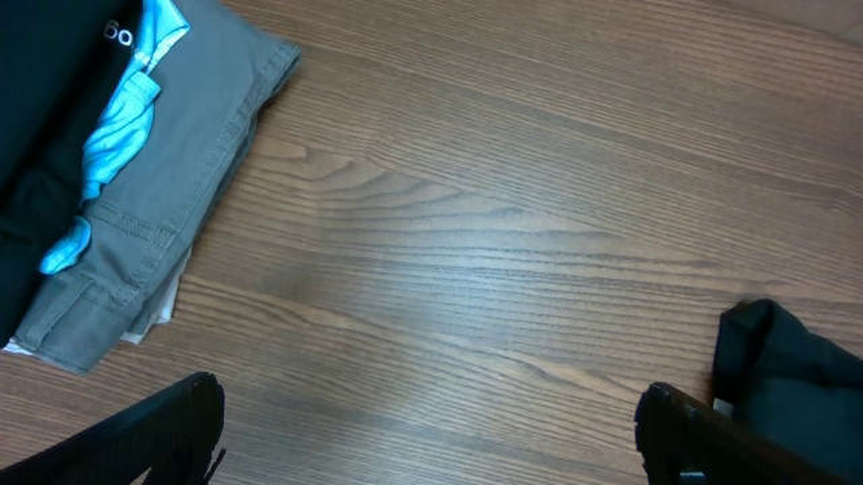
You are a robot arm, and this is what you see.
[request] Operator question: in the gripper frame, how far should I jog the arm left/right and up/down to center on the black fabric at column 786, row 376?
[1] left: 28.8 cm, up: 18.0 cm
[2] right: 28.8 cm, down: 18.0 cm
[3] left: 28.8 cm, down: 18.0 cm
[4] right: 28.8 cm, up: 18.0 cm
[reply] 2
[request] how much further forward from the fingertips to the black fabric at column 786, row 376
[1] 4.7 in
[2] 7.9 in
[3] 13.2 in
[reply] 2
